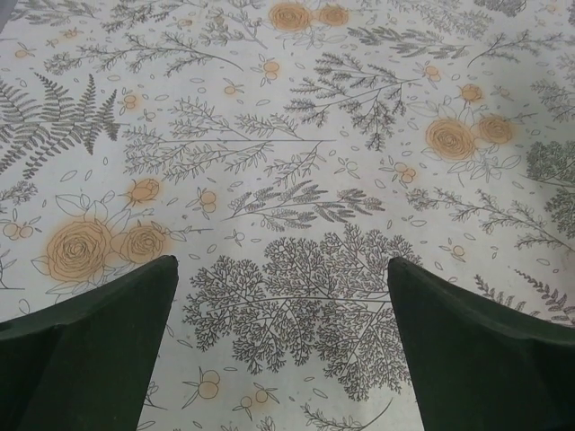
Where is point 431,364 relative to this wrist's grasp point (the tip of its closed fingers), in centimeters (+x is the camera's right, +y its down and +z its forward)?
(4.8, 2.6, -4.1)

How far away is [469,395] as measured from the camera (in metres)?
0.085

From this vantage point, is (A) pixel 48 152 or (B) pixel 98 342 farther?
(A) pixel 48 152

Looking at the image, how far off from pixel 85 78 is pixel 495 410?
33.4 cm

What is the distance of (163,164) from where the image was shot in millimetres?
252

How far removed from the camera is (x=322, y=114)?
0.277 metres

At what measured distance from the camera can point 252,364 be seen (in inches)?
8.00

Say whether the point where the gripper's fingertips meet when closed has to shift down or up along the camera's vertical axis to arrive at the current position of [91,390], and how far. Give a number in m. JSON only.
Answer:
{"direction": "down", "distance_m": 0.024}

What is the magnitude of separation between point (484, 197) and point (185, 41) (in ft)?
0.906

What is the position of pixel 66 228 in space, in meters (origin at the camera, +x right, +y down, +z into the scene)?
(-0.148, 0.005, 0.230)

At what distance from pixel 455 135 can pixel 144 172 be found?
24.0 cm

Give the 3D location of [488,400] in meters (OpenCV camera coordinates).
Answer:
(0.045, 0.041, 0.077)

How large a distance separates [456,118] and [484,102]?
0.033 metres

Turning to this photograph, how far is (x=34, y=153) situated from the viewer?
0.251 meters

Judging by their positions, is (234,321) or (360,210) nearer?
(234,321)

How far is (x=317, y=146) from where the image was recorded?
0.869 feet

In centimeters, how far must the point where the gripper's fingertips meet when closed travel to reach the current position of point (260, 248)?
8.3

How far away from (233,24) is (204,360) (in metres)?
0.281

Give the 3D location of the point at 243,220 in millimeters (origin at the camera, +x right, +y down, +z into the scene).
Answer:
(-31, 0, 238)

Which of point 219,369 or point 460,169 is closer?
point 219,369

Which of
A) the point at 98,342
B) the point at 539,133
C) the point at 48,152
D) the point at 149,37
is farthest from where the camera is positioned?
the point at 149,37

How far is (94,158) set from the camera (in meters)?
0.252

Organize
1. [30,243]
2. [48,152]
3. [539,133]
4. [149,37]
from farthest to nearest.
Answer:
[149,37], [539,133], [48,152], [30,243]

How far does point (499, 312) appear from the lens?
8.8 cm

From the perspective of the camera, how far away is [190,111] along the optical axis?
0.893 ft

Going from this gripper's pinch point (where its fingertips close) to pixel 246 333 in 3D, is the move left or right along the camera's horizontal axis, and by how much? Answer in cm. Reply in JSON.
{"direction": "left", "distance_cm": 2.2}

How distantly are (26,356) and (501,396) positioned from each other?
9.5 centimetres
